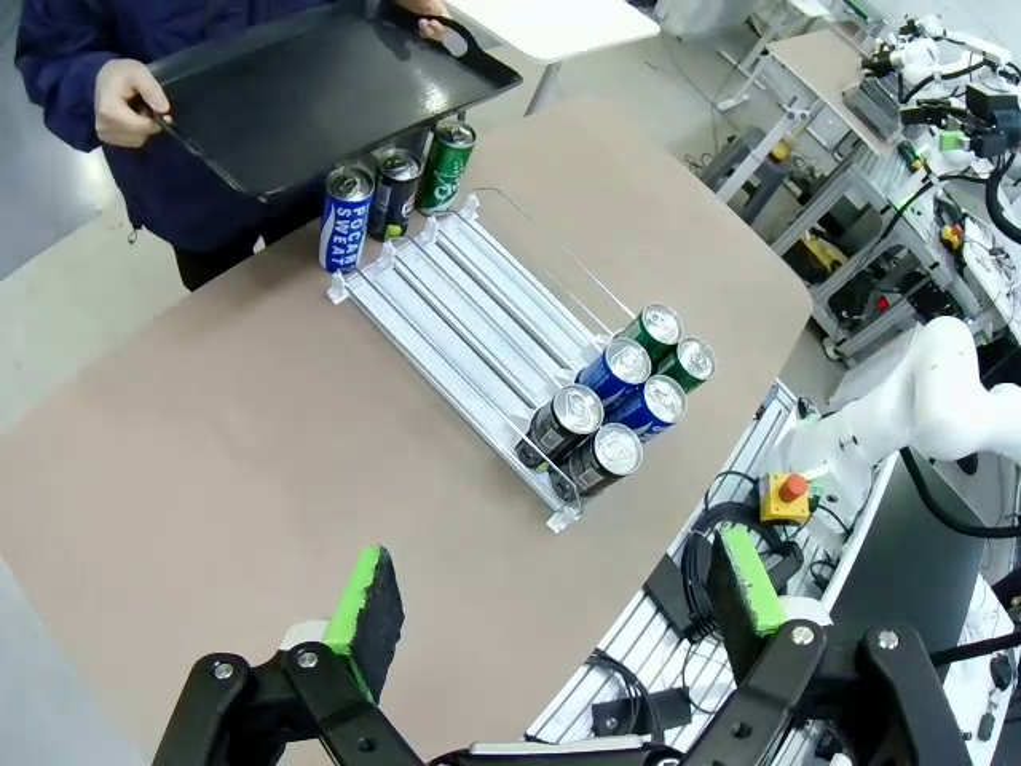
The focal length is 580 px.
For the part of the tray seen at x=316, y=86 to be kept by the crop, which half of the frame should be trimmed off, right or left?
right
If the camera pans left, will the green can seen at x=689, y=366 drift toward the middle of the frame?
no
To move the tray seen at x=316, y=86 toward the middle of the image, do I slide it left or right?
right
